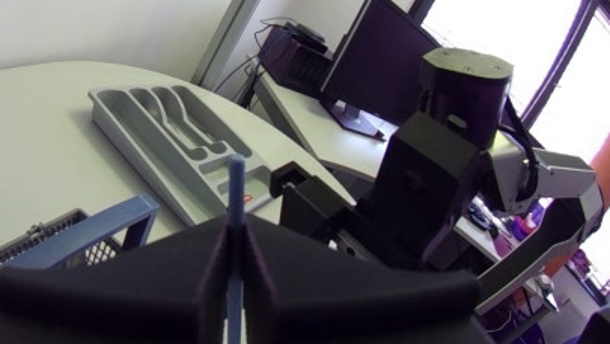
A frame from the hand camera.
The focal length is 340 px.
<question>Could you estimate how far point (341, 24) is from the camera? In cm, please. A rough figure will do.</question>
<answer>202 centimetres</answer>
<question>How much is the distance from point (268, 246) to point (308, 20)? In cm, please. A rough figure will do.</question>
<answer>221 centimetres</answer>
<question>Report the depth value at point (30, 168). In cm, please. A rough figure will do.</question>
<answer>40 centimetres</answer>
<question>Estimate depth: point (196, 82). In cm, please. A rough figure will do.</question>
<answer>99 centimetres</answer>
